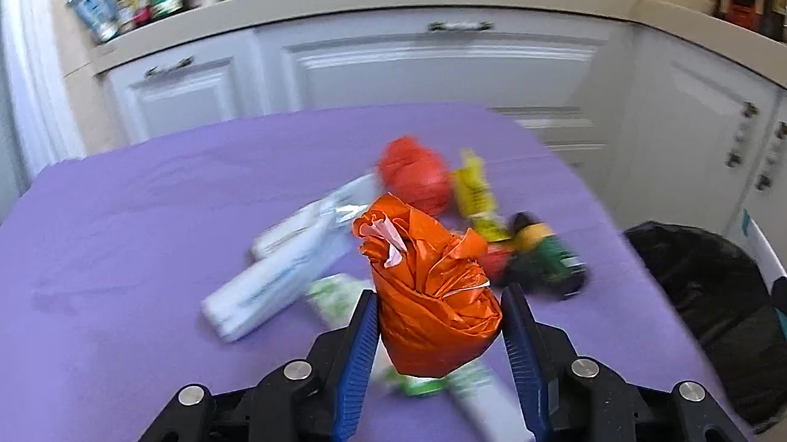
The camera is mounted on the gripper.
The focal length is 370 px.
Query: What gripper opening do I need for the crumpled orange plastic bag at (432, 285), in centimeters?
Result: around 3.3 centimeters
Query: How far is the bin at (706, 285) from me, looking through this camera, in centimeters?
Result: around 37.0 centimeters
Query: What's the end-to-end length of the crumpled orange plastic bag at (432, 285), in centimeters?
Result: around 5.6 centimeters
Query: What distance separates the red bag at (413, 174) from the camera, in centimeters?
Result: around 26.1 centimeters
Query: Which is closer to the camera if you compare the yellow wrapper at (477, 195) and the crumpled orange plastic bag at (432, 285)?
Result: the crumpled orange plastic bag
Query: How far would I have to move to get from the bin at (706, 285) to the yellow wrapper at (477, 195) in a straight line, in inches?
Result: around 13.5 inches
